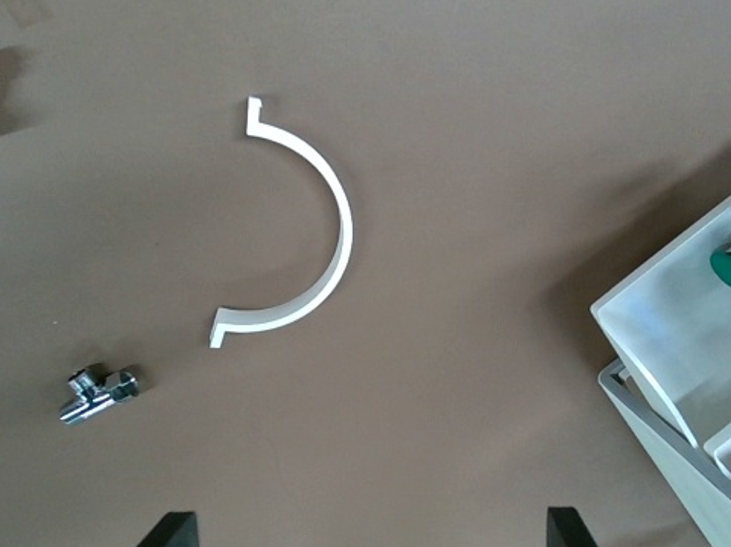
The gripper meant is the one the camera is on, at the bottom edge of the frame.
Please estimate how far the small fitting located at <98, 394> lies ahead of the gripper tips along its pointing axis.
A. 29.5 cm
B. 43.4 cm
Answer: A. 29.5 cm
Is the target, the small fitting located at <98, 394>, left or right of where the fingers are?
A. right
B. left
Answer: B. left
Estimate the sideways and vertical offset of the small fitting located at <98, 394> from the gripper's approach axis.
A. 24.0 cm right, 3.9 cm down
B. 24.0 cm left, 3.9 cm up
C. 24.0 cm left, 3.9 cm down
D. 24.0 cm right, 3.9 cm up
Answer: C. 24.0 cm left, 3.9 cm down
